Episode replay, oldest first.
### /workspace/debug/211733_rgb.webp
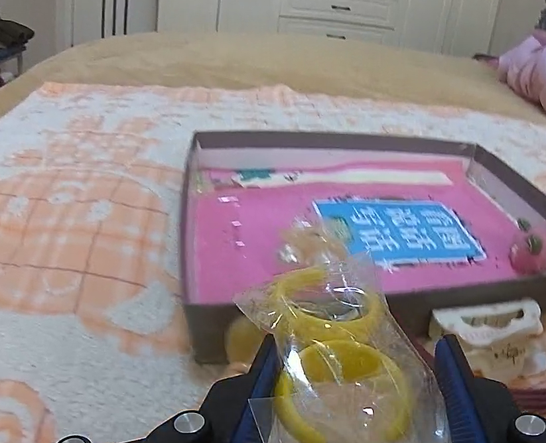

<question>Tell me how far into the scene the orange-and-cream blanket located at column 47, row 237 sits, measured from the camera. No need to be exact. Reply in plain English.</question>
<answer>Around 27 centimeters.</answer>
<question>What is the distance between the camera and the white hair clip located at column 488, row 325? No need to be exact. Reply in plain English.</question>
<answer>Roughly 19 centimeters from the viewpoint.</answer>
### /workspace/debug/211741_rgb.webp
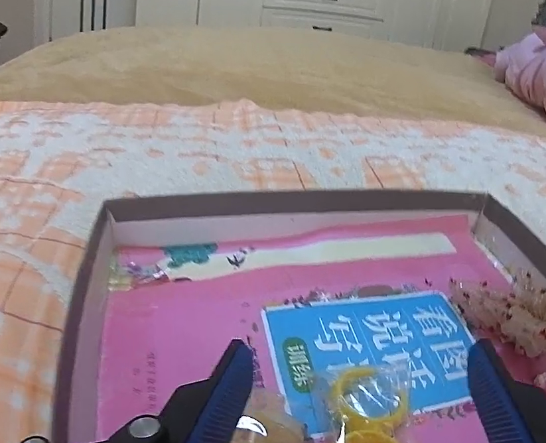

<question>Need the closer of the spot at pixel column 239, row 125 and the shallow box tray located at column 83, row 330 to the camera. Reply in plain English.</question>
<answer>The shallow box tray located at column 83, row 330, by the look of it.</answer>
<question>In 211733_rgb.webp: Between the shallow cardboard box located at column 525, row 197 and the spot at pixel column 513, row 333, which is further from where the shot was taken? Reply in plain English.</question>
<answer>The shallow cardboard box located at column 525, row 197 is farther.</answer>
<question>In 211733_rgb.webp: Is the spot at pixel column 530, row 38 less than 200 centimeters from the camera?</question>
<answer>Yes</answer>
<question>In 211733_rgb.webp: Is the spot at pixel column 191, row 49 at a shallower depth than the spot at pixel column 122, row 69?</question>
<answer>No</answer>
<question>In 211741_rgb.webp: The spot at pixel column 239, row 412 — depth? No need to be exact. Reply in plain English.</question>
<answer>Close to 10 centimeters.</answer>
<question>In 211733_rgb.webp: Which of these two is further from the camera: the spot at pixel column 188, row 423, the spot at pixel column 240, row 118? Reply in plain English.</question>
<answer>The spot at pixel column 240, row 118 is deeper.</answer>
